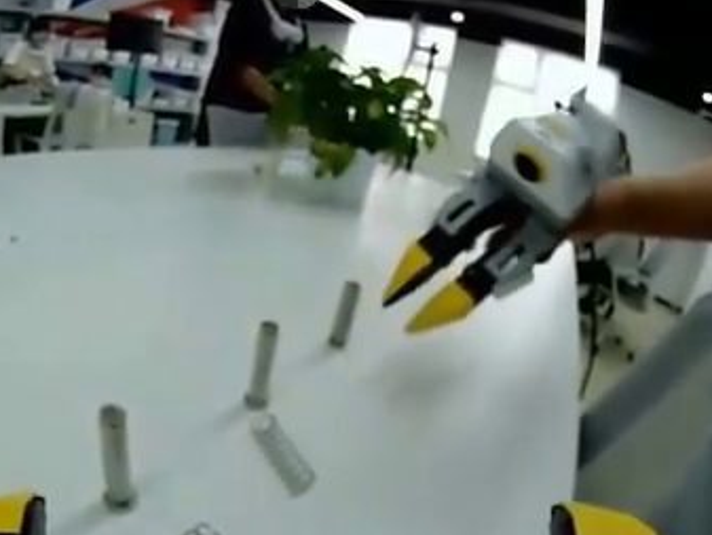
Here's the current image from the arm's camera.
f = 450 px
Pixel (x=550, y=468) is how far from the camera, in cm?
Approx. 27.5 centimetres.

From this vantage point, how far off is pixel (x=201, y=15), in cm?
Approx. 477.6 centimetres.

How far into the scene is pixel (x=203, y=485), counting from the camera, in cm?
Approx. 19.9 centimetres.

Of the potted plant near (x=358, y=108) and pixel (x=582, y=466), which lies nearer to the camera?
Pixel (x=582, y=466).

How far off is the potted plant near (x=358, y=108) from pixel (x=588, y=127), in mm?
Approx. 654 millimetres.

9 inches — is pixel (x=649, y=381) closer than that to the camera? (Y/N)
N.

